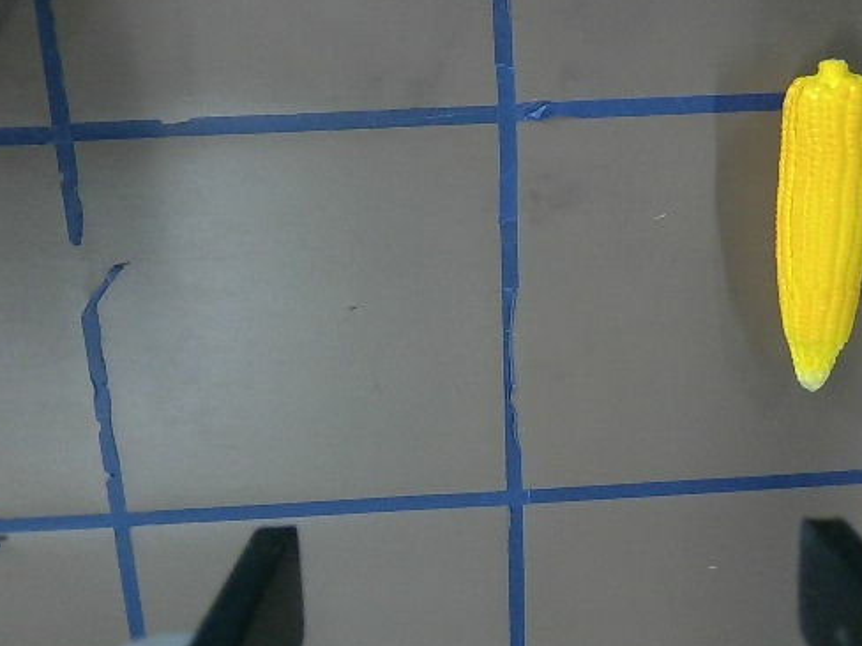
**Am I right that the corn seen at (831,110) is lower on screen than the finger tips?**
no

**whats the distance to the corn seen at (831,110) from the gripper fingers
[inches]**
~13.2 in

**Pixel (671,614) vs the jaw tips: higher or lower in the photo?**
lower

